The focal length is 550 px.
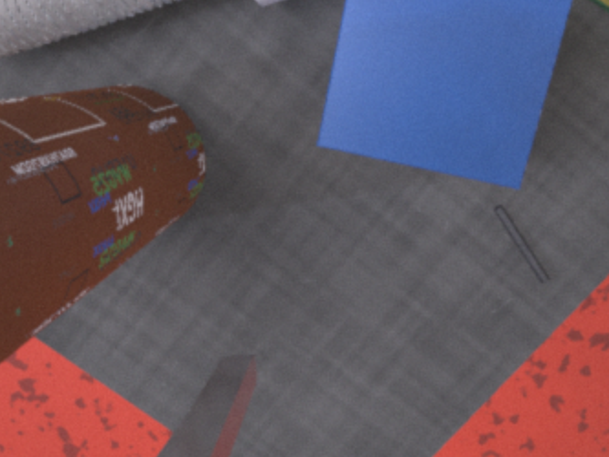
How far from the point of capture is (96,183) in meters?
0.13

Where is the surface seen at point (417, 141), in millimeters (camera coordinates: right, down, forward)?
(30, -23, 137)

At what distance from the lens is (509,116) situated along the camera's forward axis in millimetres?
132

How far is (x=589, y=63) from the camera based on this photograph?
6.83 inches

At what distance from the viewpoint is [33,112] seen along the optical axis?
0.13 m

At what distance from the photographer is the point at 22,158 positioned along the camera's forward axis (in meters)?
0.11

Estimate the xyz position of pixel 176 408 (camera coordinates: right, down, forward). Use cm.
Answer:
(-4.9, 7.1, 24.0)

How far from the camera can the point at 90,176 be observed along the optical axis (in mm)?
129

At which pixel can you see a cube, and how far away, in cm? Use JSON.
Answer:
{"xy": [443, 59], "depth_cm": 13.0}

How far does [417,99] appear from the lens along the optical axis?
0.13 meters

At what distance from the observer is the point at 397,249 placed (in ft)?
0.67
